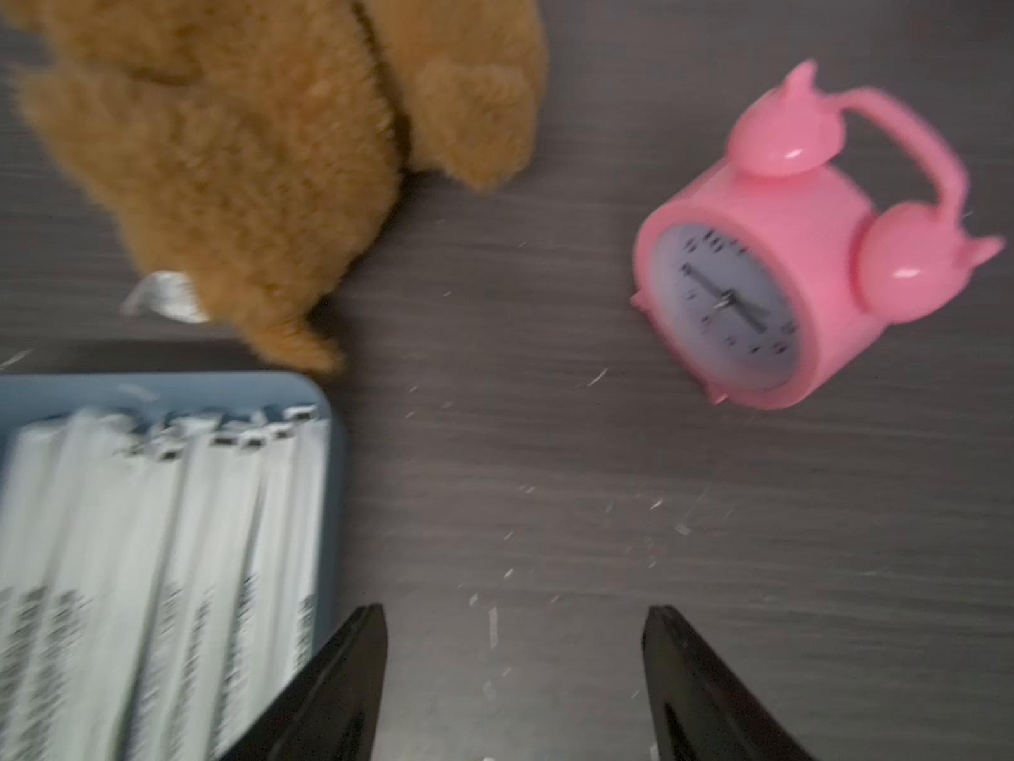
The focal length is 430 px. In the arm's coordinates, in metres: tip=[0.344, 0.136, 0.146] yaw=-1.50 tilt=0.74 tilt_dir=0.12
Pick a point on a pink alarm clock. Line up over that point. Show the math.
Pink alarm clock: pixel (785, 263)
Spot straight below the gripper: (542, 560)
Gap right in the image ≈ 0.087 m
Gap up in the image ≈ 0.102 m
Image right, in the arm's axes = (cos(yaw), sin(yaw)) = (cos(-1.50), sin(-1.50)) = (0.071, -0.997)
Image up, in the arm's axes = (-sin(yaw), cos(yaw)) = (0.997, 0.071)
Move = gap right × image right + gap up × image up = 0.087 × (0.071, -0.997) + 0.102 × (0.997, 0.071) = (0.108, -0.079) m
New position = tip + move = (0.344, 0.136) + (0.108, -0.079) = (0.452, 0.057) m
Distance to move = √(0.108² + (-0.079)²) = 0.134 m
Lined up to begin with (within 0.02 m)? 0.134 ≥ 0.02, so no
